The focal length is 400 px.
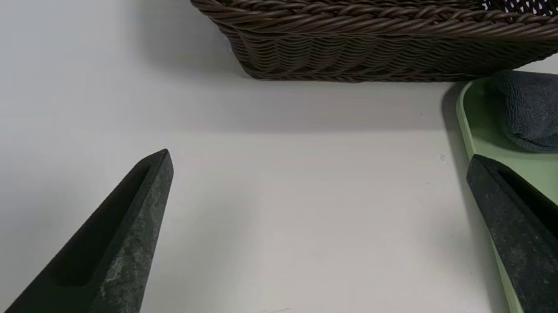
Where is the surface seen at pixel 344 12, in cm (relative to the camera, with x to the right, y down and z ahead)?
(3.7, -8.2, 23.0)

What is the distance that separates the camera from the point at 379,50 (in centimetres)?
28.2

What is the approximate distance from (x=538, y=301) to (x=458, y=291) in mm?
189

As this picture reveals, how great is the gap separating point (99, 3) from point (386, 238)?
0.309 meters

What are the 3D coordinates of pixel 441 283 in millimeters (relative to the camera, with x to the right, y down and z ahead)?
(108, 85, 258)

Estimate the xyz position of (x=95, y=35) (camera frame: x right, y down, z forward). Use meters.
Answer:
(-0.151, -0.100, 0.335)

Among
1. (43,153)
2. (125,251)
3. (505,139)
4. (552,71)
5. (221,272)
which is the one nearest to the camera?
(125,251)

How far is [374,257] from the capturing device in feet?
0.862

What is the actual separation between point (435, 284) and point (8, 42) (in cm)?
37.1

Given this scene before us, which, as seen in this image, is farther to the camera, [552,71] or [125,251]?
[552,71]

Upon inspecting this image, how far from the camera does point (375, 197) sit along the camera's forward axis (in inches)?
11.21

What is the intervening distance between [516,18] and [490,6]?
0.486 ft

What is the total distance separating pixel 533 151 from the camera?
313 mm

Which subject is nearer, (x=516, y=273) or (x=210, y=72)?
(x=516, y=273)

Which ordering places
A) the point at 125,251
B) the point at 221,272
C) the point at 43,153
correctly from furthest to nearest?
the point at 43,153
the point at 221,272
the point at 125,251

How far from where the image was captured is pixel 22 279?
23.7 centimetres

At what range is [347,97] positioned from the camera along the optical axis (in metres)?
0.327

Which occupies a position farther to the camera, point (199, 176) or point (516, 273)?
point (199, 176)

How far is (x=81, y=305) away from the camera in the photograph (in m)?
0.067

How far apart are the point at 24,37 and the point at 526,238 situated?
1.220ft

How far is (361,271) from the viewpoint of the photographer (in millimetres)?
257

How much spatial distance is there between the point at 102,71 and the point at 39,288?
0.281 metres

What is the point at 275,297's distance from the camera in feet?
0.802
